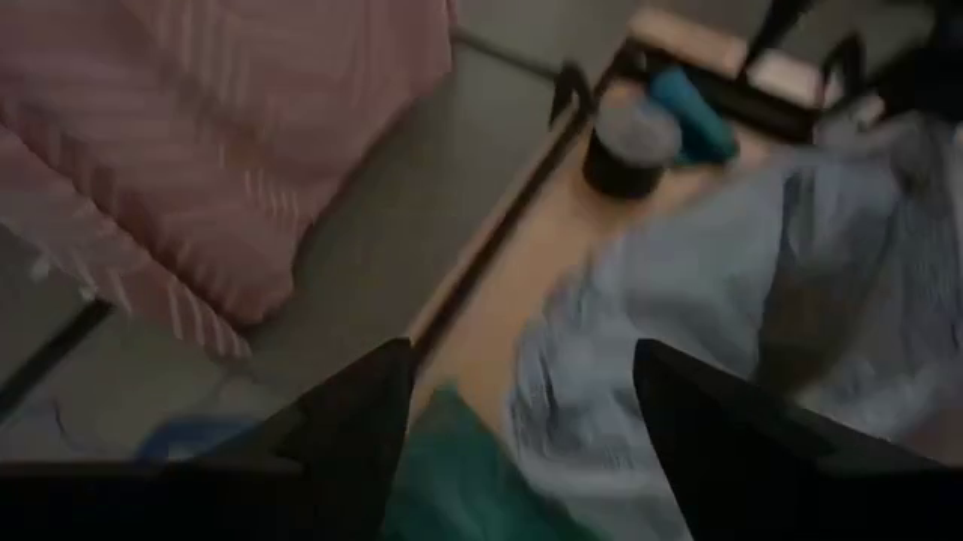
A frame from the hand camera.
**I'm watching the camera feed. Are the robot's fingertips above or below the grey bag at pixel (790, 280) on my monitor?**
Below.

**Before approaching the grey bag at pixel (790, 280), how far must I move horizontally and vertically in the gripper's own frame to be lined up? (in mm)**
Right: 177 mm and down: 49 mm.

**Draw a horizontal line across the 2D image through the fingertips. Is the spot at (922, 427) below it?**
Yes.

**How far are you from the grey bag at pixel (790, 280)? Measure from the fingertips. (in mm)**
~259 mm.

